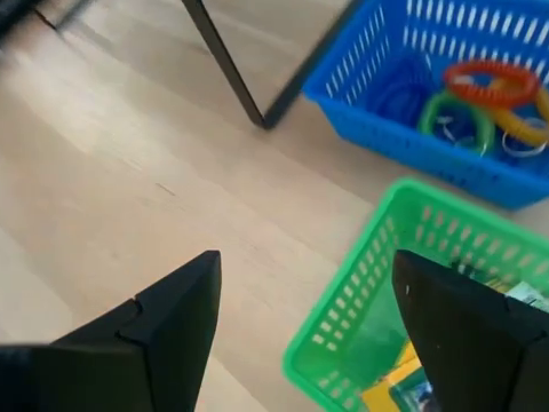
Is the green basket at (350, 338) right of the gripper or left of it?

Right.

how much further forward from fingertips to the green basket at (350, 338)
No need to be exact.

3 in.

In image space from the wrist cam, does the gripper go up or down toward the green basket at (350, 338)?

Down.

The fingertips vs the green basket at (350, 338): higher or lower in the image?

Higher.

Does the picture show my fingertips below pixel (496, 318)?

No.

